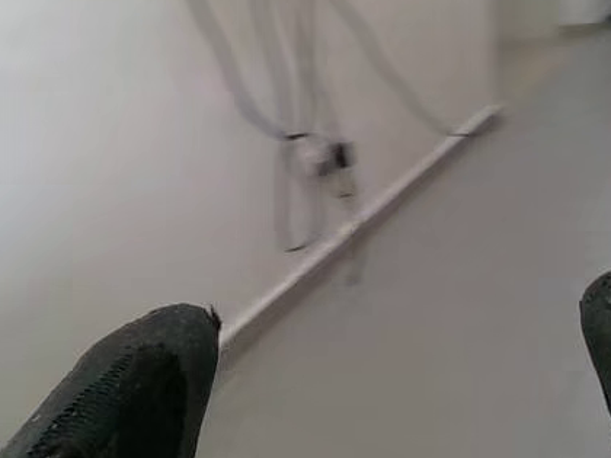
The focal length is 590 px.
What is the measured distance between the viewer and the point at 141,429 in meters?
0.07

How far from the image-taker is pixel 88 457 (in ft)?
0.21

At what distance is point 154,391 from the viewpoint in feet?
0.26

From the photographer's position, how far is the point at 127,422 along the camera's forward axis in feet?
0.24

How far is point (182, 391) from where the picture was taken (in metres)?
0.09

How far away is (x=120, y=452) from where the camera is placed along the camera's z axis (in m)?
0.07
